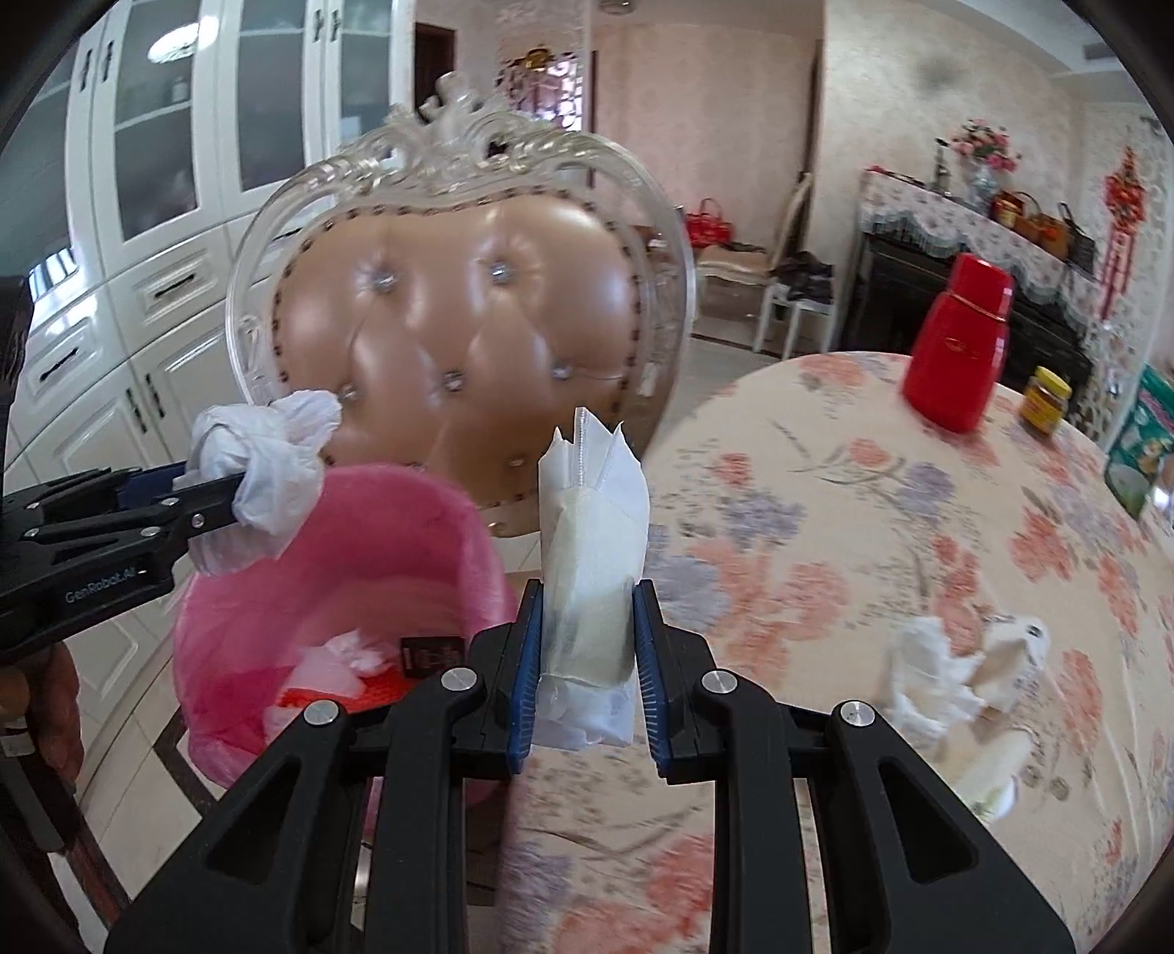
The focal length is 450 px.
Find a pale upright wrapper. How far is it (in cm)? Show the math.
Position in the image: (591, 544)
Opposite edges: (541, 578), (638, 581)
Size in the image = sqrt((638 - 541)^2 + (581 - 578)^2) = 97 px
True size ≈ 2.6 cm
Distance from the camera = focal length * true size / size in the image = 450 * 2.6 / 97 = 12.1 cm
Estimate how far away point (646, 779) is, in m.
0.19
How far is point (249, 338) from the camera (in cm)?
38.3
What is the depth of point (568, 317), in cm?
45.7
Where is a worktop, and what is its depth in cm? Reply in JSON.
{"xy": [918, 529], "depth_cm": 33.1}
